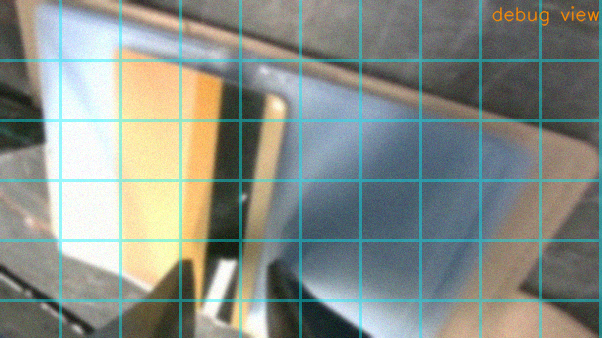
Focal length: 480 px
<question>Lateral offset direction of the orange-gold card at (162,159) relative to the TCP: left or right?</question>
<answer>left</answer>
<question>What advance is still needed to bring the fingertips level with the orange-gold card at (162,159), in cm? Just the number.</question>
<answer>2.4</answer>
